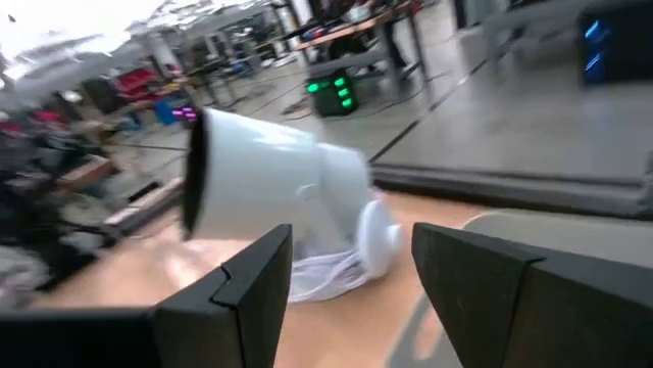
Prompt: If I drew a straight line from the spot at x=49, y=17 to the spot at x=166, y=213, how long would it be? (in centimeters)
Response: About 358.7 cm, straight-line.

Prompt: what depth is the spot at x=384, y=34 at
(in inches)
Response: About 122.4 in from the camera.

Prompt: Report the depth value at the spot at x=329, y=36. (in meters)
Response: 3.226 m.

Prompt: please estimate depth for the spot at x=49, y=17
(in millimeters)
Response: It's 3016 mm away.

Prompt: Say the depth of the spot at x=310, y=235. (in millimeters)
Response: About 284 mm from the camera.

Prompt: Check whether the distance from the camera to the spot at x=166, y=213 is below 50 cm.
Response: nope

